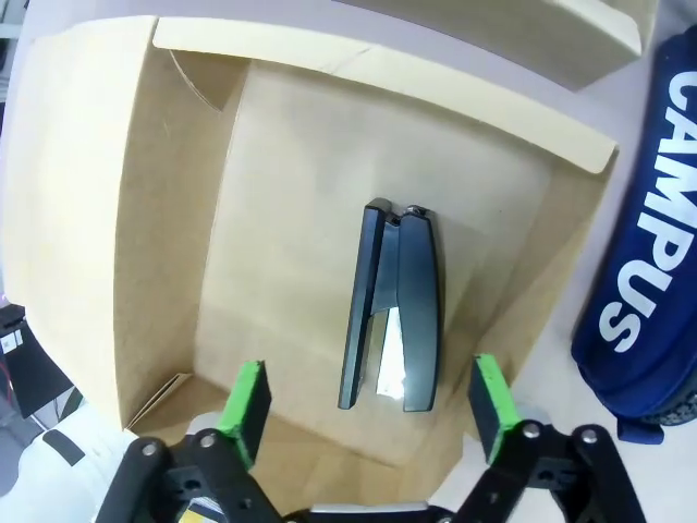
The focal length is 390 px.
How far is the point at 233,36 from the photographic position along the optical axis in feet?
0.40

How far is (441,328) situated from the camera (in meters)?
0.22

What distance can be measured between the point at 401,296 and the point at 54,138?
8.87 inches

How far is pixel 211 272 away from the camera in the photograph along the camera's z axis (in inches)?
9.98

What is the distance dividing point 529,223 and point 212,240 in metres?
0.19

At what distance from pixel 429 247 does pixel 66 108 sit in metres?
0.22

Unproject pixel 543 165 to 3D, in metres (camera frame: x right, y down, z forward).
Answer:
(0.101, -0.054, 0.180)

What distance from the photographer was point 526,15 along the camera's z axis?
113 mm

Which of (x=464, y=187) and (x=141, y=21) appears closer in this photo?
(x=141, y=21)

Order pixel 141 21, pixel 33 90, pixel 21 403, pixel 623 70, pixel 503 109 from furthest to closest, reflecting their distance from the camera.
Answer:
pixel 21 403
pixel 33 90
pixel 623 70
pixel 141 21
pixel 503 109

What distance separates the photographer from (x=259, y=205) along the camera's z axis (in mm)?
230

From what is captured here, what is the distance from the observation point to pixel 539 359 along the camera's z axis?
0.694 ft

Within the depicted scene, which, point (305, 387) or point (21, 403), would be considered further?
point (21, 403)

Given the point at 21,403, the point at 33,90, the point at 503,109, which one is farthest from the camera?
the point at 21,403

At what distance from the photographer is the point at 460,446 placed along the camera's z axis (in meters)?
0.16

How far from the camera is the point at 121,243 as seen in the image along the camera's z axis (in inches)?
6.72

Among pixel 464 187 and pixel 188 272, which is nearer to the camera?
pixel 464 187

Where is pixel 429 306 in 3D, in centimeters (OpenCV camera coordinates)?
(4.1, 1.9, 19.6)

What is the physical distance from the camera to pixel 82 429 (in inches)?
14.06

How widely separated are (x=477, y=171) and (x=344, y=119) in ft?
0.25

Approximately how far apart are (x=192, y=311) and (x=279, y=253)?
3.14 inches

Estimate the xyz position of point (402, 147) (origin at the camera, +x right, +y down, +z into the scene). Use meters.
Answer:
(0.029, -0.064, 0.199)

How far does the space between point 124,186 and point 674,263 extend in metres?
0.26
